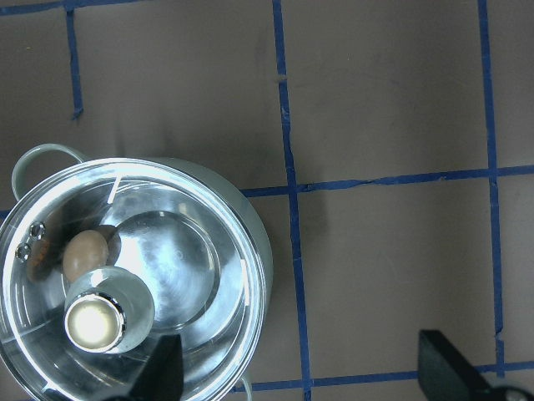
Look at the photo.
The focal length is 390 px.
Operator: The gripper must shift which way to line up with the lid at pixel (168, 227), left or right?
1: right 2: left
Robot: 2: left
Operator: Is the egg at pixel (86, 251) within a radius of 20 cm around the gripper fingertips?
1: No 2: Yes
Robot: 1: No
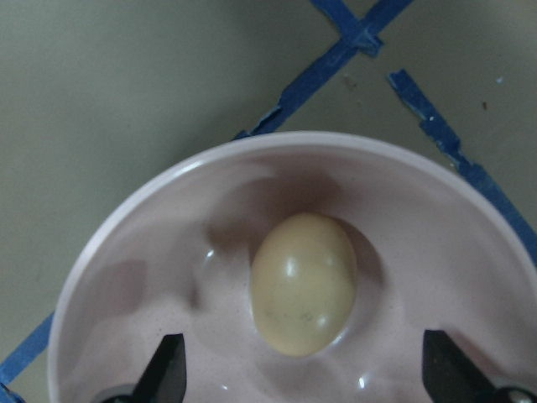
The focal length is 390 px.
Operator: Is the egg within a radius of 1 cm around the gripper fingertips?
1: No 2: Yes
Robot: 1: No
